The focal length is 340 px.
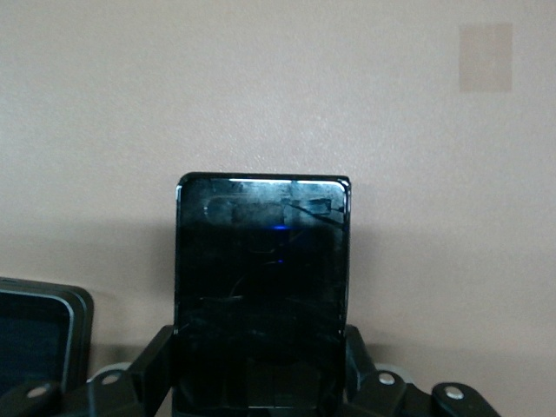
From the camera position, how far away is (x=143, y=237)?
0.482ft

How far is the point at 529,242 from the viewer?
148mm

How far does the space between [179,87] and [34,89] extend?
0.205 ft

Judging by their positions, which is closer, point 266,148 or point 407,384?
point 407,384

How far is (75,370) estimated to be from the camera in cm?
13.9

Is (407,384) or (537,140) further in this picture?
(537,140)

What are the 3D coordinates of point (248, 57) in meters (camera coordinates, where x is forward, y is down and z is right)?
(0.145, -0.067, -0.014)

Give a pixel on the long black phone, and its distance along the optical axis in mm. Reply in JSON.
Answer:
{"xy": [261, 278], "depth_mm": 130}

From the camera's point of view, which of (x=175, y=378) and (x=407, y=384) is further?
(x=175, y=378)

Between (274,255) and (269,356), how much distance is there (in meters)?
0.039

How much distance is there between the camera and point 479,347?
15.0 cm

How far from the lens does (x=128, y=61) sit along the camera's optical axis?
14.4 cm

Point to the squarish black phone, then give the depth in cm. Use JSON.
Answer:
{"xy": [35, 329], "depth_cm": 13.4}

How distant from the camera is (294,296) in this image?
130 mm

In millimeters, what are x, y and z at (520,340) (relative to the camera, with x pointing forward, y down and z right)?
(150, 58, 108)

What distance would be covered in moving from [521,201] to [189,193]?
0.468 feet

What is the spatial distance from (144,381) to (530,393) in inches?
6.51

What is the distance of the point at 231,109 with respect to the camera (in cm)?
14.5

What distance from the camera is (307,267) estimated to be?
0.130 meters
